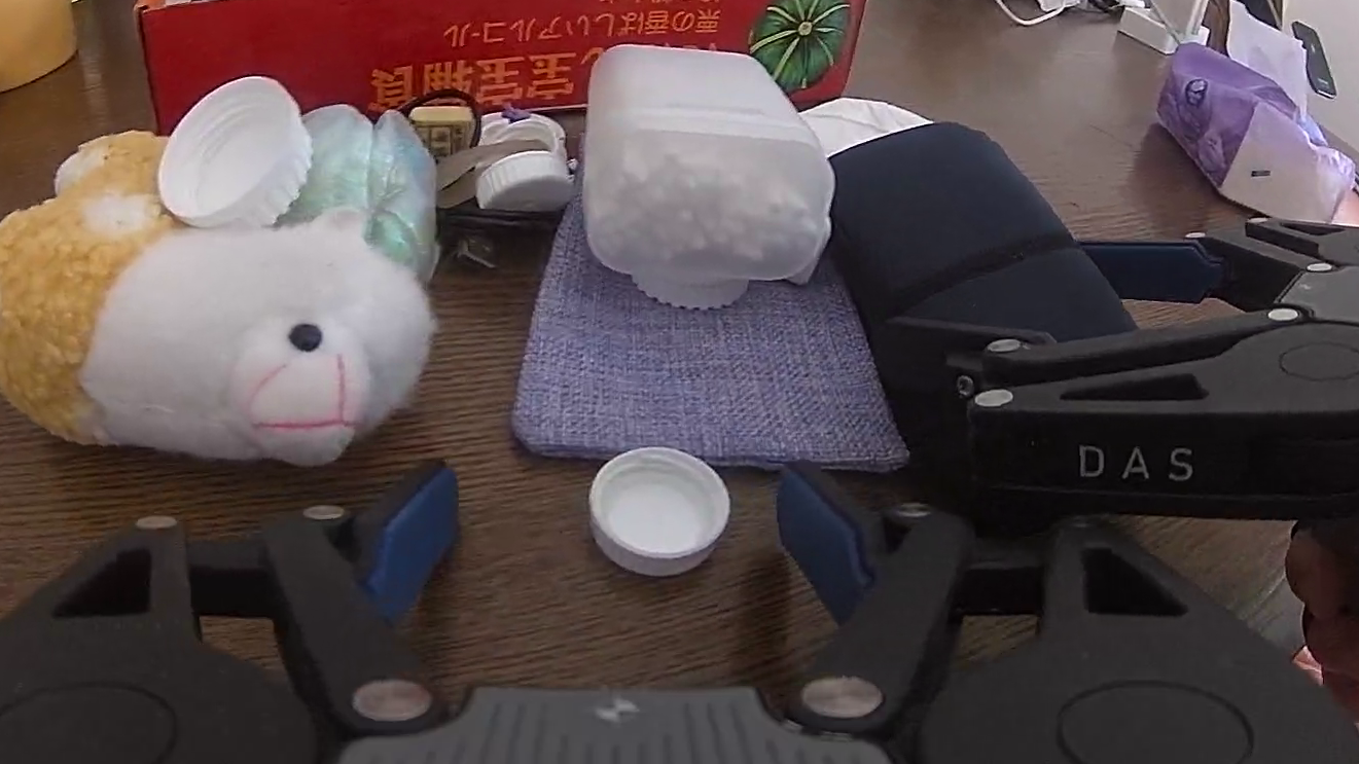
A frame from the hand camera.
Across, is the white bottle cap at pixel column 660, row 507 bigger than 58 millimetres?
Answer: No.
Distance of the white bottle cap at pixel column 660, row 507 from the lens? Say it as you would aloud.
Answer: One hundred sixty-one millimetres.
